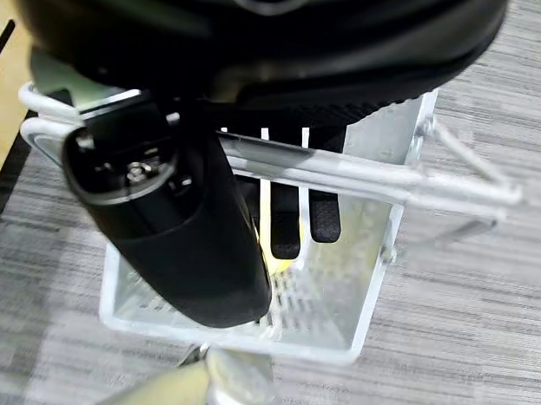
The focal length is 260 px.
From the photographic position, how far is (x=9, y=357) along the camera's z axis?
0.52 metres

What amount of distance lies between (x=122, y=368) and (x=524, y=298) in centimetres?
90.7

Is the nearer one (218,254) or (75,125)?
(218,254)

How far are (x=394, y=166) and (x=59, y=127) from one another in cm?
14.4

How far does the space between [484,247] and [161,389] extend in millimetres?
744

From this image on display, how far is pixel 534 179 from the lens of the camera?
2.278 feet

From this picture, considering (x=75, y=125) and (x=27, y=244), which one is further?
(x=27, y=244)

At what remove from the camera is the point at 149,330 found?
26.0 cm

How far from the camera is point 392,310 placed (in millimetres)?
583

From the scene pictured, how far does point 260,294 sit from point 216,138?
0.185 feet

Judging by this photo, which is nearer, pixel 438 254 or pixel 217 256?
pixel 217 256

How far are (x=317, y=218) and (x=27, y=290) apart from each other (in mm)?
724

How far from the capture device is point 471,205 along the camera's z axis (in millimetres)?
127

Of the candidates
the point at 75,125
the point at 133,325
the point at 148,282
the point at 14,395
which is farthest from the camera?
the point at 14,395

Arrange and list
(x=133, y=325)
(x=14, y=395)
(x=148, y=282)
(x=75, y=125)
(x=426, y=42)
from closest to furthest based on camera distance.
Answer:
(x=426, y=42) < (x=148, y=282) < (x=75, y=125) < (x=133, y=325) < (x=14, y=395)

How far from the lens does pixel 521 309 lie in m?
0.60

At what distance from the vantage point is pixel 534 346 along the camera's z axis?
1.876ft

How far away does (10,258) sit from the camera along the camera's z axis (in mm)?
574

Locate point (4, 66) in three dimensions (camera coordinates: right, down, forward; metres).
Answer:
(-0.554, -0.284, 0.535)

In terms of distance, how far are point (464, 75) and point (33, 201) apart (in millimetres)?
1209

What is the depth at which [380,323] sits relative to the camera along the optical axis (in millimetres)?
574

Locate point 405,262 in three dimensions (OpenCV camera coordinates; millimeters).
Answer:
(318, 141, 617)

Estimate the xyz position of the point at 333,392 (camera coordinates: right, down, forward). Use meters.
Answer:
(0.131, 0.393, 0.530)
